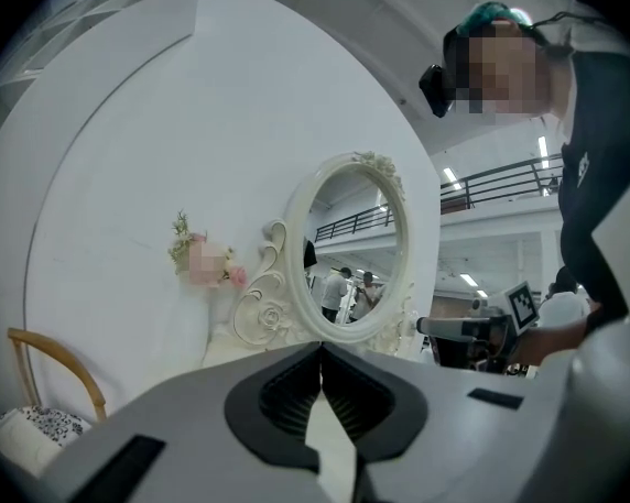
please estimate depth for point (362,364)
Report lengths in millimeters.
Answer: Estimated at 68 millimeters.
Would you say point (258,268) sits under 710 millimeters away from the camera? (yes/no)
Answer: yes
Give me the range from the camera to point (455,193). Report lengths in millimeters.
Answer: 2700 millimeters.
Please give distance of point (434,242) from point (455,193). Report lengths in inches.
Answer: Around 121.1 inches, point to point.
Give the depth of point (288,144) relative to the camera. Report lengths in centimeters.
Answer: Looks like 46.9 centimeters.
